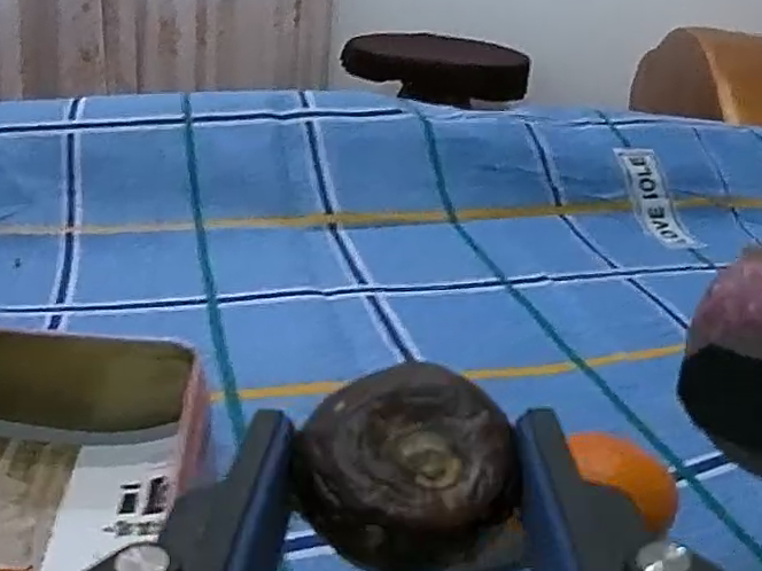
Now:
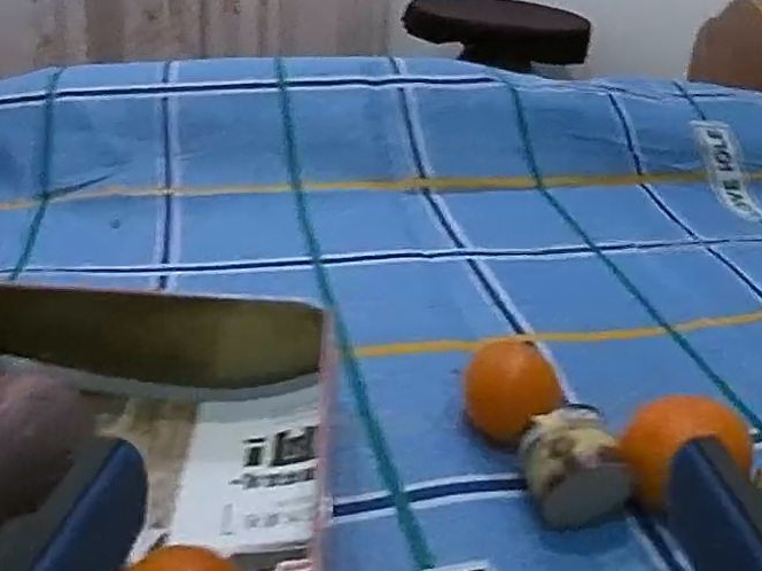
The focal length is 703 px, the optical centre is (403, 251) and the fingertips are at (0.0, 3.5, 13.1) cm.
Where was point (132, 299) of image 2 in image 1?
[16, 339]
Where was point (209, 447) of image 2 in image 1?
[84, 493]
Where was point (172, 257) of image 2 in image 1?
[68, 297]
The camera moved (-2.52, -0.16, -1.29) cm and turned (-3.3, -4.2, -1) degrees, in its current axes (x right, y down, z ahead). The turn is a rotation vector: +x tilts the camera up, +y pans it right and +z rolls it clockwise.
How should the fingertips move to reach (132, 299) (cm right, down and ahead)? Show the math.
Same point in image 1: (16, 339)
Lens distortion: too large to triangulate
Depth by eye ≈ 23.6 cm
Right of the camera ≈ -9.6 cm
Down from the camera ≈ 1.7 cm
From the fingertips = (right, down, depth) − fingertips = (-9.6, 1.7, 23.6) − (0.0, 3.5, 13.1) = (-9.6, -1.8, 10.5) cm
Would closing now pinch that exact spot? no
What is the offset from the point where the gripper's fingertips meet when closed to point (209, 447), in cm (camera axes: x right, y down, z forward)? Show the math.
Same point in image 1: (84, 493)
Lens distortion: too large to triangulate
Depth by eye ≈ 23.3 cm
Right of the camera ≈ -6.8 cm
Down from the camera ≈ 6.9 cm
From the fingertips = (right, down, depth) − fingertips = (-6.8, 6.9, 23.3) − (0.0, 3.5, 13.1) = (-6.8, 3.4, 10.2) cm
Would closing now pinch that exact spot? no
